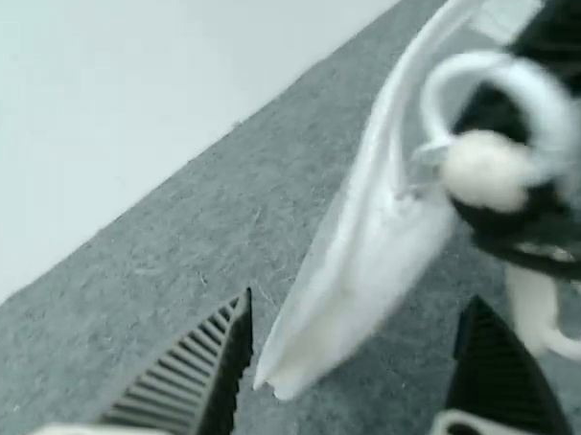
- the point at column 161, row 277 z distance from camera: 356 millimeters.
- the point at column 368, row 352 z distance from camera: 247 millimeters.
- the point at column 23, row 293 z distance from camera: 425 millimeters.
- the point at column 341, row 67 z distance from camera: 435 millimeters.
- the point at column 13, row 250 z distance from camera: 427 millimeters.
- the point at column 177, row 70 z distance from camera: 439 millimeters.
- the point at column 92, row 9 depth: 382 millimeters.
